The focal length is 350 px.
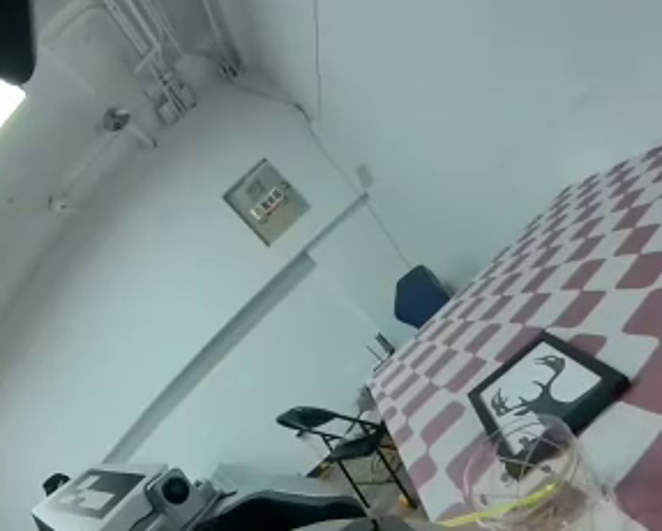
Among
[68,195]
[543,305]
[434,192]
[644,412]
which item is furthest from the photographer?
[68,195]

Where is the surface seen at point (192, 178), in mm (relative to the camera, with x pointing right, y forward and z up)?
(-1122, 2854, 723)

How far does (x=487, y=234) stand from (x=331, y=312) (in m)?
1.388

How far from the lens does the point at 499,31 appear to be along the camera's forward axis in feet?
3.038

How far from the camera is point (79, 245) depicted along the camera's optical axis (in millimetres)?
2776

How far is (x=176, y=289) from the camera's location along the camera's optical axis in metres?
2.762

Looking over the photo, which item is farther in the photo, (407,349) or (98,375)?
(98,375)

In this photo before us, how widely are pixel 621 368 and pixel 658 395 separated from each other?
0.067 meters

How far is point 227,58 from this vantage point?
9.124ft

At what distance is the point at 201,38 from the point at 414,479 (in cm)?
311.9

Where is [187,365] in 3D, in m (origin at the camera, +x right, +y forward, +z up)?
(-1.178, 2.694, -0.772)

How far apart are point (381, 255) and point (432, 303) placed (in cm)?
82.2

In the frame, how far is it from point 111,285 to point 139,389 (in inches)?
34.96

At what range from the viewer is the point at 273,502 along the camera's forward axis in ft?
0.584

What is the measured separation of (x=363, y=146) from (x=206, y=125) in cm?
139.0

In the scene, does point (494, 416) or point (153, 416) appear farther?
point (153, 416)

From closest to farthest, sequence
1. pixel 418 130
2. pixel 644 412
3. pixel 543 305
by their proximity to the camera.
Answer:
pixel 644 412 < pixel 543 305 < pixel 418 130

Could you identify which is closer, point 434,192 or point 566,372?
point 566,372

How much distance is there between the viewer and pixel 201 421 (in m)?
2.659

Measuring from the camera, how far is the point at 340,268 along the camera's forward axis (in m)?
2.805

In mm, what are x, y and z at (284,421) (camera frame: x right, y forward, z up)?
(-256, 1687, -793)

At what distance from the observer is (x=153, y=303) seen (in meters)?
2.746

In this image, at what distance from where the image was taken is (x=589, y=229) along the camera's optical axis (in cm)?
65.3
